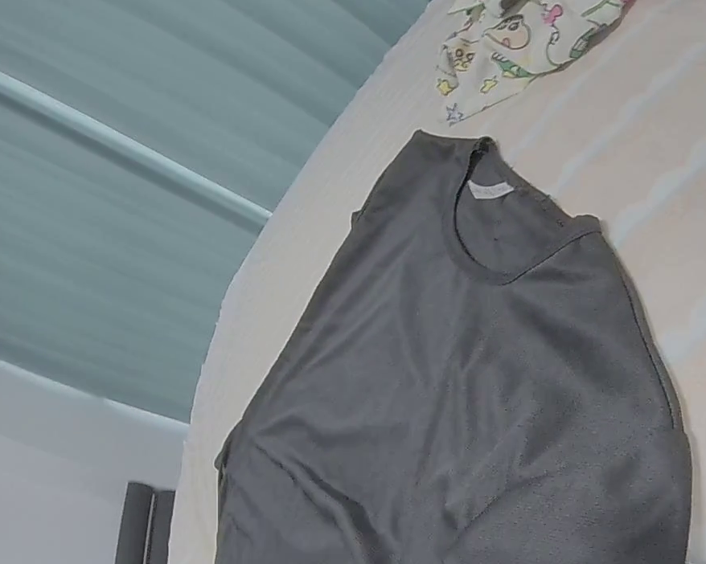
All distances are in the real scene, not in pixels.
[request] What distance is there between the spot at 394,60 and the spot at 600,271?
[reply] 1.072 metres
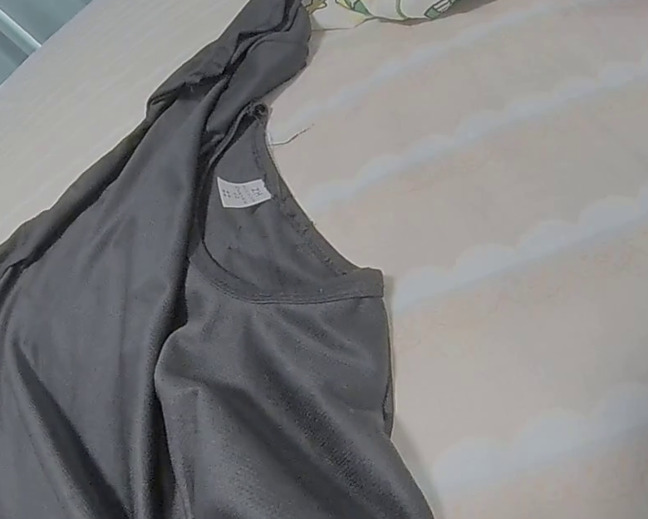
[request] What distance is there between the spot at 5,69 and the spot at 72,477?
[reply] 1.872 metres
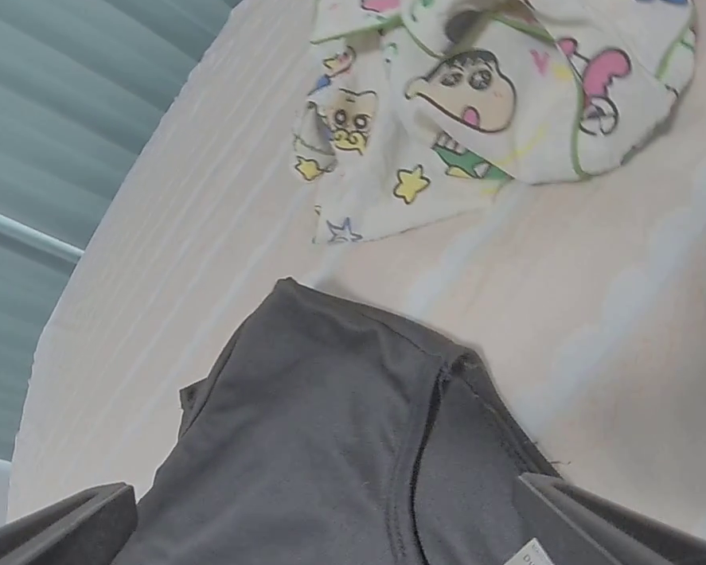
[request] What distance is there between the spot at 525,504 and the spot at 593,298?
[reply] 0.092 metres
